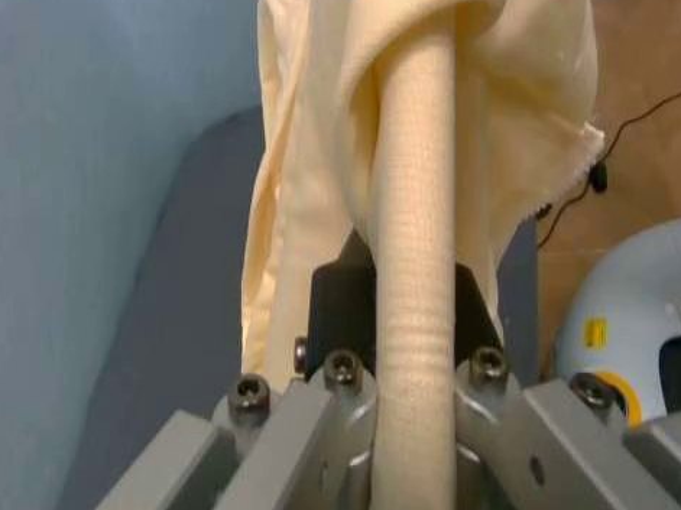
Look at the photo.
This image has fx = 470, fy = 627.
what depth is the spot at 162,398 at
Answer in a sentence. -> Along the camera's viewing axis, the spot at 162,398 is 64.5 cm out.
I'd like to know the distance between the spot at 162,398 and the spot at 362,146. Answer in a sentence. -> In the real scene, the spot at 162,398 and the spot at 362,146 are separated by 60.2 cm, point to point.
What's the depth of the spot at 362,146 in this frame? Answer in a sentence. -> The photo places the spot at 362,146 at a depth of 12.5 cm.
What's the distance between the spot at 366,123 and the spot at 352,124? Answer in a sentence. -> Taking depth into account, the spot at 366,123 and the spot at 352,124 are 0.4 cm apart.
